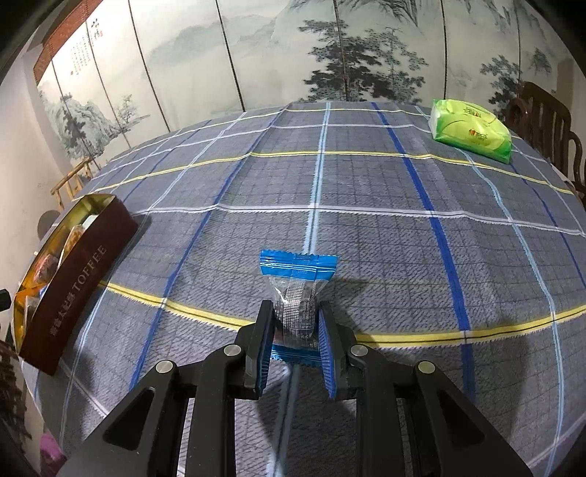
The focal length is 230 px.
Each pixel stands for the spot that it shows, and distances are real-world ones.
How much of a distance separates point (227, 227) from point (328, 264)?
0.373 ft

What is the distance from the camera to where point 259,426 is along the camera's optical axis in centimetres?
9.1

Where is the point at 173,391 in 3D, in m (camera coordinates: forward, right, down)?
(0.056, -0.040, 0.047)

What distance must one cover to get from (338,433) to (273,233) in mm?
148

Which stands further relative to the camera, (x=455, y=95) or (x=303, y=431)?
(x=455, y=95)

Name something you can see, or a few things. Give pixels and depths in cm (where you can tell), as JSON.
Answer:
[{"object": "green tissue pack", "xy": [471, 130], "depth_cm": 21.1}, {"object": "tin", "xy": [77, 272]}, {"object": "checked blue-grey cloth", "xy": [366, 184], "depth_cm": 20.6}]

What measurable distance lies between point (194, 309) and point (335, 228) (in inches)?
4.80

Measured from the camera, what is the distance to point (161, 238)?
0.203 m

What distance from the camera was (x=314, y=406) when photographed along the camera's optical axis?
0.096 metres

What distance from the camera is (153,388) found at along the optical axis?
0.171ft

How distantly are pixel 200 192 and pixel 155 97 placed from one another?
3.965 ft

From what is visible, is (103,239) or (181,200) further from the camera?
(181,200)

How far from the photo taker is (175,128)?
1.038 m

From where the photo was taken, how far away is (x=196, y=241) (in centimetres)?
19.0

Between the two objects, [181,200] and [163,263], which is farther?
[181,200]

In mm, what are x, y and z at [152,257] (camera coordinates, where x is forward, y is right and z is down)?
(188, -137, 8)

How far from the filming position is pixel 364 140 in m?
0.275

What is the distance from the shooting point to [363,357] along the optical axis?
7.3 cm
